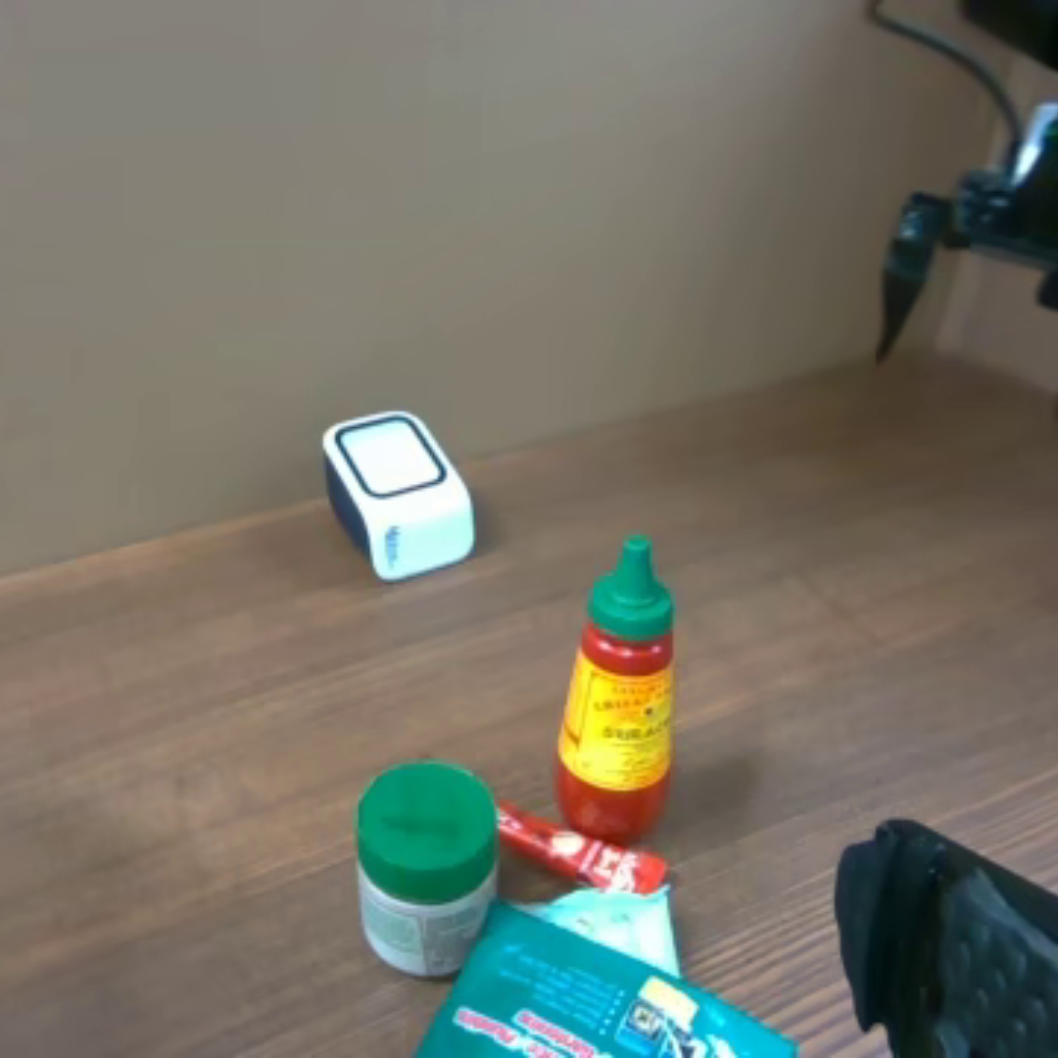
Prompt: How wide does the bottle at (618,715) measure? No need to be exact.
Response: approx. 49 millimeters

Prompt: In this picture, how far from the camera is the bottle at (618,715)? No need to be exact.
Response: approx. 471 millimeters

